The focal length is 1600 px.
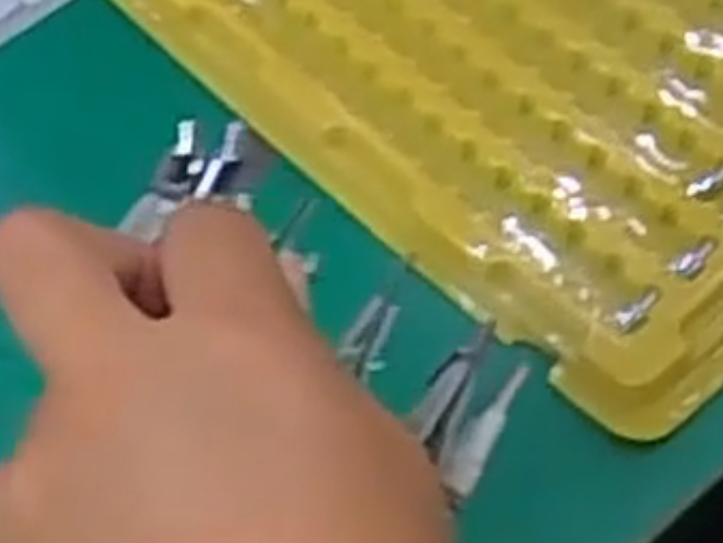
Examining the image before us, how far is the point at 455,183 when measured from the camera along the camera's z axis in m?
0.544

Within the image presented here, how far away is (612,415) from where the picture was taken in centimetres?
49.3

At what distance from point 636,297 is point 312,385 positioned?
0.820 ft

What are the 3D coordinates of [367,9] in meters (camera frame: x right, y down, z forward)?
(0.002, -0.097, 0.584)

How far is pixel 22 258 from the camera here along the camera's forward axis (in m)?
0.302

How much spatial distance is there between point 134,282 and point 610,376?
0.218 metres

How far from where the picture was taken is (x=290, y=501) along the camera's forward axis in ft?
0.873

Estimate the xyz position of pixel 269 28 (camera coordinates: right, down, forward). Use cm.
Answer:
(-3.3, -8.7, 57.1)

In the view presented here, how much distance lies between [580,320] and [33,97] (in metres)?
0.228

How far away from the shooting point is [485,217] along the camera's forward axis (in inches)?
21.01

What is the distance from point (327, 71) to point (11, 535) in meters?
0.309

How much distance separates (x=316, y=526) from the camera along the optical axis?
0.266 metres

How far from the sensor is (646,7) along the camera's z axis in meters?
0.586

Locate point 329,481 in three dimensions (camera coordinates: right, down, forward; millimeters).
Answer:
(-5, 35, 270)

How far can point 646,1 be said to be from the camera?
23.15 inches

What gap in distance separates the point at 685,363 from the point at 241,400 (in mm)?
257

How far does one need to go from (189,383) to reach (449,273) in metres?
0.267

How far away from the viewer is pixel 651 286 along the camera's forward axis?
0.511m
